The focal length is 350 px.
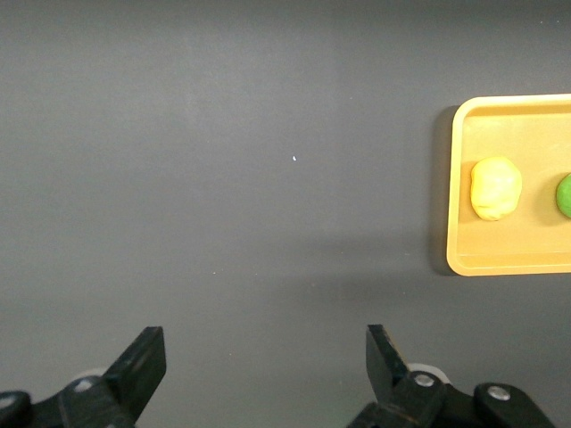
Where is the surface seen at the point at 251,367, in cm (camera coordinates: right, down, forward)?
(-6.2, 25.2, 57.9)

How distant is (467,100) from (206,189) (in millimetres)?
409

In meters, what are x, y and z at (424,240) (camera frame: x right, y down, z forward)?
(0.213, 0.035, 0.540)

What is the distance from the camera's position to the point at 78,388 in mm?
103

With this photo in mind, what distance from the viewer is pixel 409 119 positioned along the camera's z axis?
508 millimetres

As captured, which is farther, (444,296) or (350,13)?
(444,296)

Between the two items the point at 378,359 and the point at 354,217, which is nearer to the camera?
the point at 378,359

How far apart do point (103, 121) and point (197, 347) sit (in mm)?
383

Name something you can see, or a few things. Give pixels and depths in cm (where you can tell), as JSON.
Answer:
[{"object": "apple", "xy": [564, 195]}, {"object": "tray", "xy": [457, 197], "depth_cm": 50.3}, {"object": "potato", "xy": [495, 187], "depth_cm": 48.5}]

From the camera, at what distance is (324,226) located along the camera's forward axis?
536 millimetres

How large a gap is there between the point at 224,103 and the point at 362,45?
21.5cm

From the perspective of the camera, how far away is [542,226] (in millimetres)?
535

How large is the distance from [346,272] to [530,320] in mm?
318

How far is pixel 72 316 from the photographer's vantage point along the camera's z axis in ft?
1.843

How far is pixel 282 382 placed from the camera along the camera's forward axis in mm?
584

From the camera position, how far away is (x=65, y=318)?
22.15 inches

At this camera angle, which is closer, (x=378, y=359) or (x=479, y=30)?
(x=378, y=359)

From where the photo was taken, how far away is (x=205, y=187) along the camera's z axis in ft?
1.721
